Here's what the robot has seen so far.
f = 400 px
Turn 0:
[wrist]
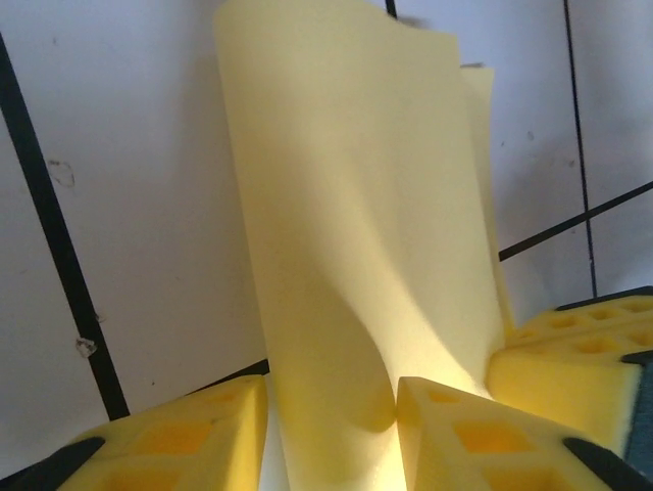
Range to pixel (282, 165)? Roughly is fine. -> 10 centimeters
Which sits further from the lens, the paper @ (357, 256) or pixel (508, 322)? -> pixel (508, 322)
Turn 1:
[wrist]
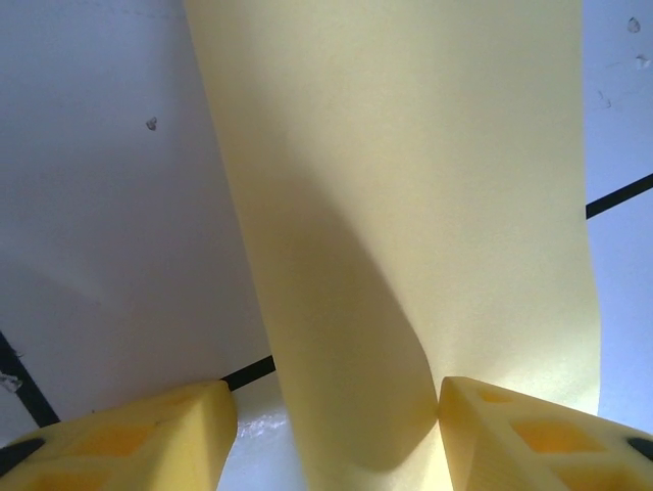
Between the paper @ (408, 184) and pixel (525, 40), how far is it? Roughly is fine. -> 4 centimeters
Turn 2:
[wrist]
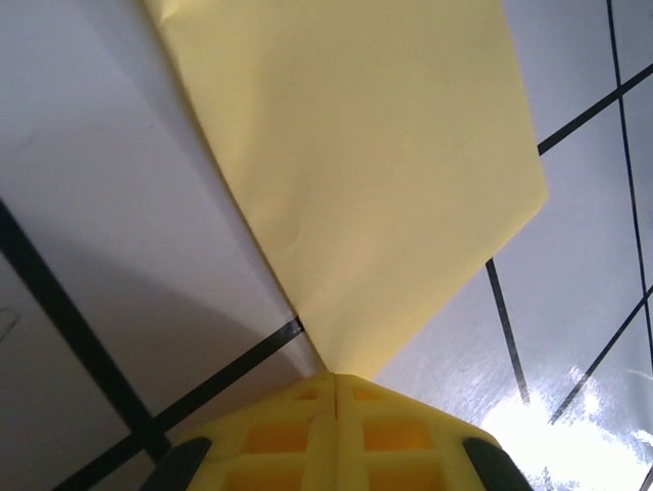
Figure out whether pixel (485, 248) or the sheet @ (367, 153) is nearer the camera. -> the sheet @ (367, 153)
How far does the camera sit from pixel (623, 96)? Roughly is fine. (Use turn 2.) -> 16 centimeters
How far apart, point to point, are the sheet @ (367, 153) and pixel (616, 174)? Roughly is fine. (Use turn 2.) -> 13 centimeters
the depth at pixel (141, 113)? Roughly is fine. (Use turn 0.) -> 9 centimeters
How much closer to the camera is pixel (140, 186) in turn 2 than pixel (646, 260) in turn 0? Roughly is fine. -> 15 centimeters
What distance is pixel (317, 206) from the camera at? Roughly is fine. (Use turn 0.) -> 10 centimeters
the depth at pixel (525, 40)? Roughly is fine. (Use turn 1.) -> 9 centimeters
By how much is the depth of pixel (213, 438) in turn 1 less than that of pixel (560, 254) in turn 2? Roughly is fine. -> 6 centimeters
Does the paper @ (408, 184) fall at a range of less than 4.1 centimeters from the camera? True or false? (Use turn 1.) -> false
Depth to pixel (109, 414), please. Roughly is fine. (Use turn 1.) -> 7 centimeters
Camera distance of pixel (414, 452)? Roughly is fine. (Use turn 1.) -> 10 centimeters
